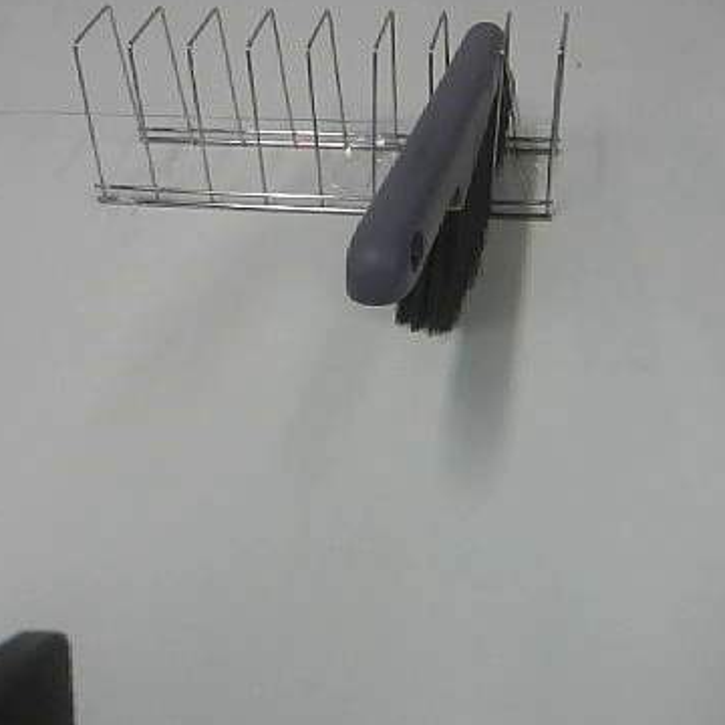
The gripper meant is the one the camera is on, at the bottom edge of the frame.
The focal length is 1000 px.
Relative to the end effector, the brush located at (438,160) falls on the right.
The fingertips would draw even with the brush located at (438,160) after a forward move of 37.0cm.
